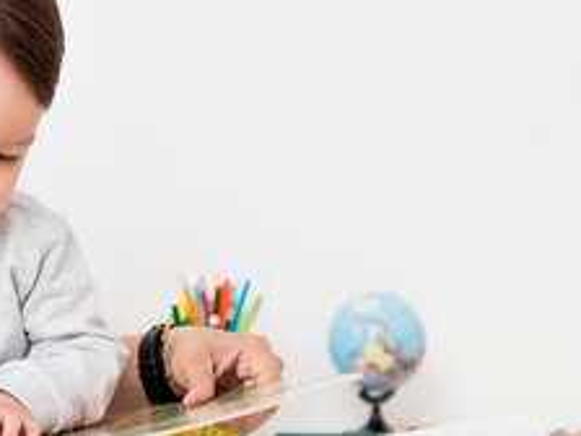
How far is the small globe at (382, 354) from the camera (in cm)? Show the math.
Edge pixels: (376, 290), (376, 434)
Real span ≈ 16.4 cm
Apparent span = 434 − 290 = 144 px
Focal length ≈ 1840 px
Depth = focal length × real span ÷ apparent span = 1840 × 16.4 ÷ 144 = 209.6 cm
